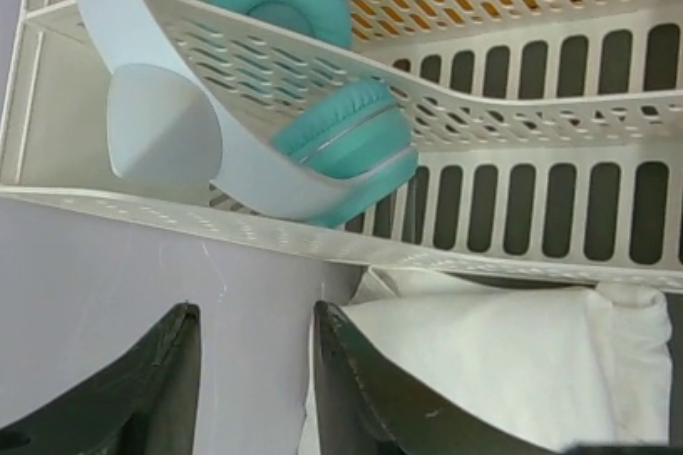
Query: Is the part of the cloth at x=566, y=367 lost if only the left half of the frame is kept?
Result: yes
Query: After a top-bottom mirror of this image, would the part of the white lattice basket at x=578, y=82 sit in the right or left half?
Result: right
